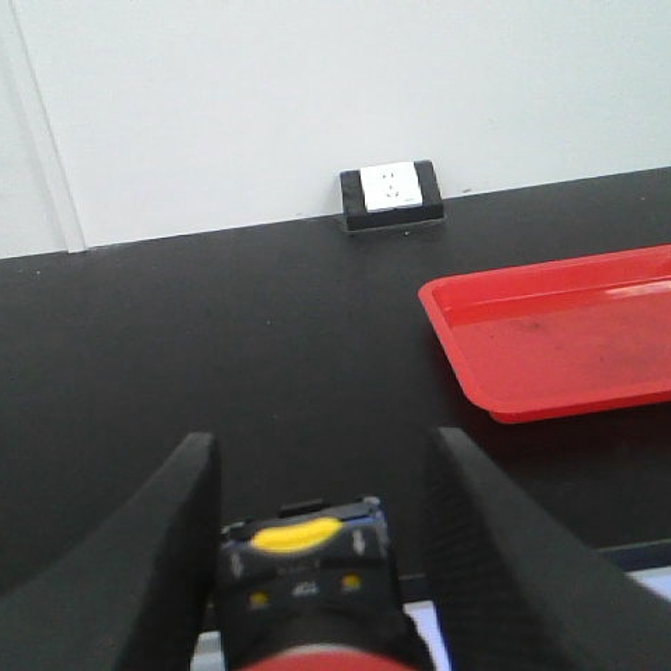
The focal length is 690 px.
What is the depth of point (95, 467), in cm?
60.3
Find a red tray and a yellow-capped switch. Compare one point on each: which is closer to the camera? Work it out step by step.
Red tray: pixel (636, 327), depth ≈ 69.1 cm
Yellow-capped switch: pixel (297, 537), depth ≈ 10.5 cm
Depths: 10.5 < 69.1
Closer: yellow-capped switch
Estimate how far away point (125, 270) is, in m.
1.012
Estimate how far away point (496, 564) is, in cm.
8.3
